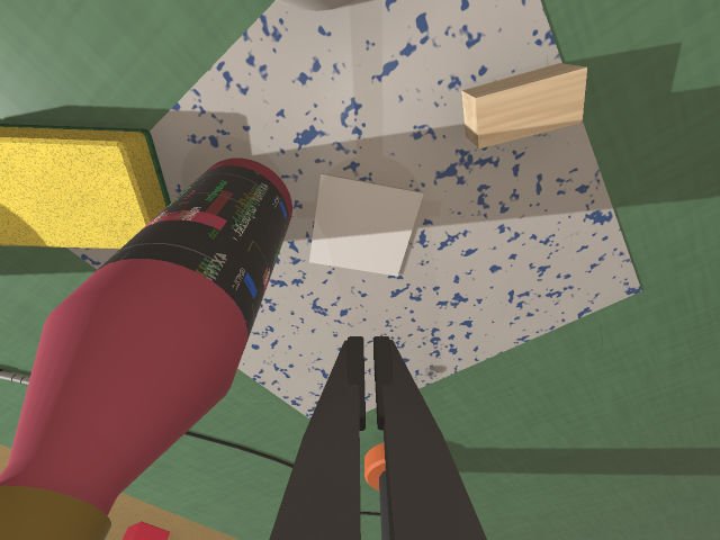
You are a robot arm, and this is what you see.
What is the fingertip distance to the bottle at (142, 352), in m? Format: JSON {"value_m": 0.080}
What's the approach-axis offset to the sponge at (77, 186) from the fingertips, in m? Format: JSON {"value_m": 0.088}
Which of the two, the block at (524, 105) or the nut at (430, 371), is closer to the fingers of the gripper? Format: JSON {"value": "block"}
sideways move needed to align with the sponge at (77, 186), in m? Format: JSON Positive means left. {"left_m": 0.160}
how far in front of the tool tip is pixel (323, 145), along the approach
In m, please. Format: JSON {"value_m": 0.119}
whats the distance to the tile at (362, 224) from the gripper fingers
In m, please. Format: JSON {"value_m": 0.114}
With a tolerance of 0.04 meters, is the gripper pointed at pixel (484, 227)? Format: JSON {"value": false}
